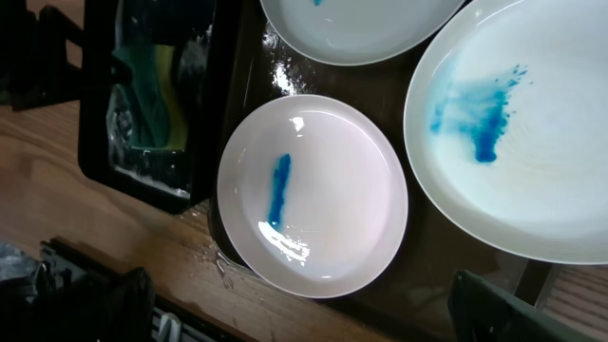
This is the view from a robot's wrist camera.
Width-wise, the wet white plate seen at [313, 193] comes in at 18.5 cm.
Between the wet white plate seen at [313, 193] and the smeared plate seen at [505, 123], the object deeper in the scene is the wet white plate.
